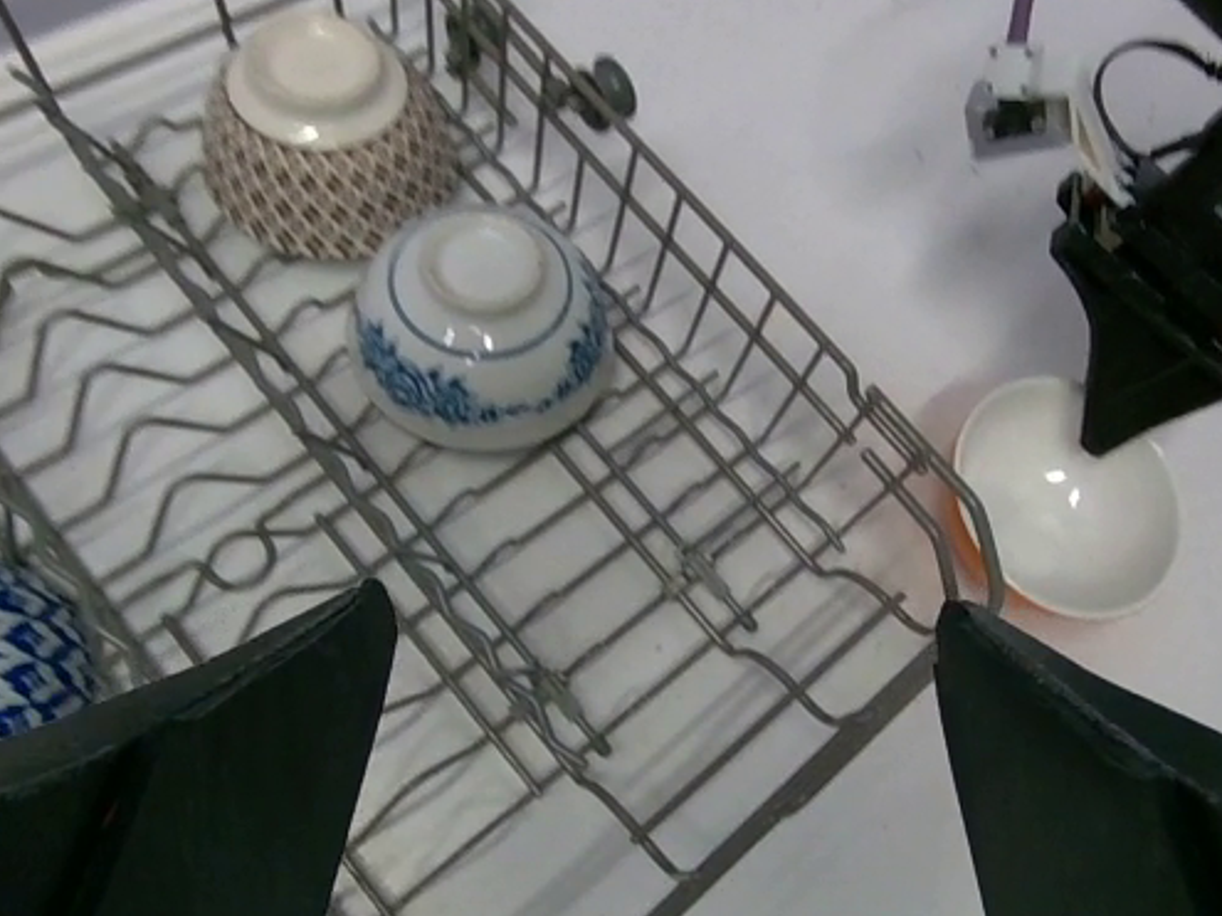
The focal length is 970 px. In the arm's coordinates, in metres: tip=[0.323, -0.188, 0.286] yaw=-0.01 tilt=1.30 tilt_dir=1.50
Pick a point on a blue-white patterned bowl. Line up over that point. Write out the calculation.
Blue-white patterned bowl: at (482, 322)
Where the gripper would land: (547, 803)
Offset right in the image ~ -0.044 m
Offset up in the image ~ 0.177 m
Image right, in the arm's axes = (cos(yaw), sin(yaw)) = (cos(-0.01), sin(-0.01)) = (1.000, -0.010)
Image up, in the arm's axes = (-sin(yaw), cos(yaw)) = (0.010, 1.000)
Move = offset right * image right + offset up * image up = -0.044 * (1.000, -0.010) + 0.177 * (0.010, 1.000) = (-0.042, 0.177) m
Goal = tip + move = (0.323, -0.188) + (-0.042, 0.177) = (0.281, -0.011) m
Length of the move = sqrt((-0.042)**2 + 0.177**2) = 0.182 m
Lined up already (within 0.02 m)? 0.182 >= 0.02, so no
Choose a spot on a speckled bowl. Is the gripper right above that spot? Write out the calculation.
Speckled bowl: at (327, 139)
Where the gripper would land: (547, 803)
Offset right in the image ~ -0.117 m
Offset up in the image ~ 0.255 m
Image right, in the arm's axes = (cos(yaw), sin(yaw)) = (cos(-0.01), sin(-0.01)) = (1.000, -0.010)
Image up, in the arm's axes = (-sin(yaw), cos(yaw)) = (0.010, 1.000)
Move = offset right * image right + offset up * image up = -0.117 * (1.000, -0.010) + 0.255 * (0.010, 1.000) = (-0.114, 0.256) m
Goal = tip + move = (0.323, -0.188) + (-0.114, 0.256) = (0.209, 0.068) m
Length of the move = sqrt((-0.114)**2 + 0.256**2) = 0.280 m
Lined up (within 0.02 m)? 0.280 >= 0.02, so no
